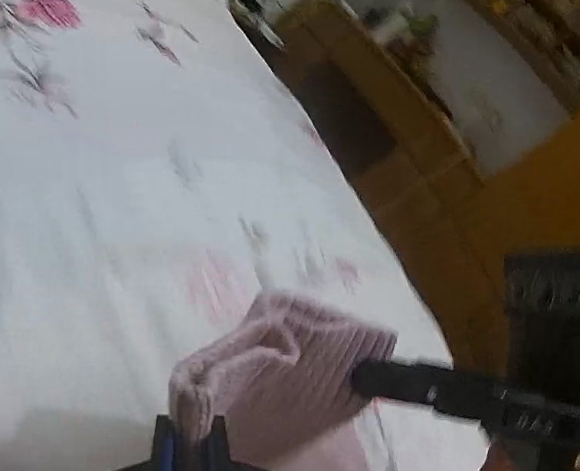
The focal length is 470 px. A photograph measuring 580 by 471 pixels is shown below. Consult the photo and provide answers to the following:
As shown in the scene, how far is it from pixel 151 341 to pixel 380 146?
1757 millimetres

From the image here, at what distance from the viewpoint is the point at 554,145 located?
1.567 m

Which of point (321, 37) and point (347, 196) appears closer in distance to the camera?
point (347, 196)

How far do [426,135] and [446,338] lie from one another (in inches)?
31.13

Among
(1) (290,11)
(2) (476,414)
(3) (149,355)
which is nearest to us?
(2) (476,414)

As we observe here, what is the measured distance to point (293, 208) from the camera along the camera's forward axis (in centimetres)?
63.2

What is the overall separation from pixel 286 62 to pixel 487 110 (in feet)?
3.460

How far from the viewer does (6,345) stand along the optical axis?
8.68 inches

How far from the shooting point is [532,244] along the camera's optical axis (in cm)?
157.9

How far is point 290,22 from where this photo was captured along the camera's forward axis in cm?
218.2

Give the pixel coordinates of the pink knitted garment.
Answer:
[284,381]

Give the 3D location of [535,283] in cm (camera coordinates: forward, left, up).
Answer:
(27.8, -16.2, -2.4)

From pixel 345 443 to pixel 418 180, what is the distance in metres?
1.567

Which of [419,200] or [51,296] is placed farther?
[419,200]

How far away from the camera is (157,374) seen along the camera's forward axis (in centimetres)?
29.4

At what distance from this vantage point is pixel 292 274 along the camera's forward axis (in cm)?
50.8

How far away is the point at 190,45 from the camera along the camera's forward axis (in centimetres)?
75.3

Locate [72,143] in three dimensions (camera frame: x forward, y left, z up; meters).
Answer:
(0.370, 0.182, 0.085)
